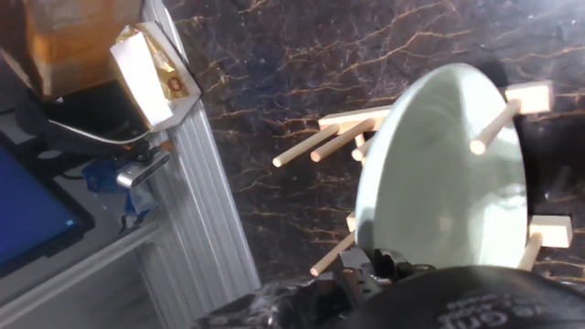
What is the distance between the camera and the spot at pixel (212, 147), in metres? Around 0.593 m.
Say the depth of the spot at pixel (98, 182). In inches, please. Around 30.4 in.
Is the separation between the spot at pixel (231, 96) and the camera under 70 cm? Yes.
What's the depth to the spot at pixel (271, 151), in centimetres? Around 52.0 cm.
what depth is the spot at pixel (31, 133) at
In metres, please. Around 0.566 m.
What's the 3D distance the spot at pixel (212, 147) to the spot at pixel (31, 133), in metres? Around 0.242 m.
